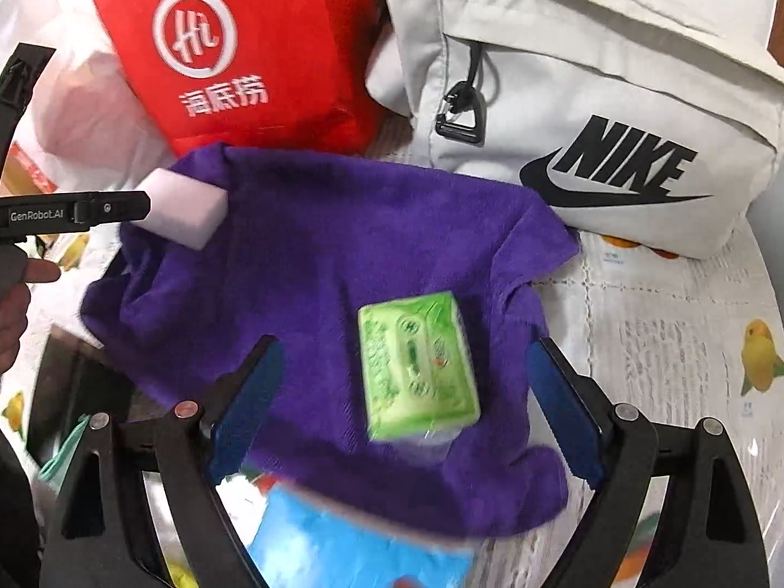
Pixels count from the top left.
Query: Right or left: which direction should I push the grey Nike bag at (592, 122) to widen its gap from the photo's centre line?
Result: right
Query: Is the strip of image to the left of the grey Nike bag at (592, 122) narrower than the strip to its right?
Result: no
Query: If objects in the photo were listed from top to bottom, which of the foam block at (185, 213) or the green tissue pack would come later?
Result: the green tissue pack
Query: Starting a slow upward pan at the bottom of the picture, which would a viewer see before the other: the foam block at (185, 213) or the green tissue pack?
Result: the green tissue pack
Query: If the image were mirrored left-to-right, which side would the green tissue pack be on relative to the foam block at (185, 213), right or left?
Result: left
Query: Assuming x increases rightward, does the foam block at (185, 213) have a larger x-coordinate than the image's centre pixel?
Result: no
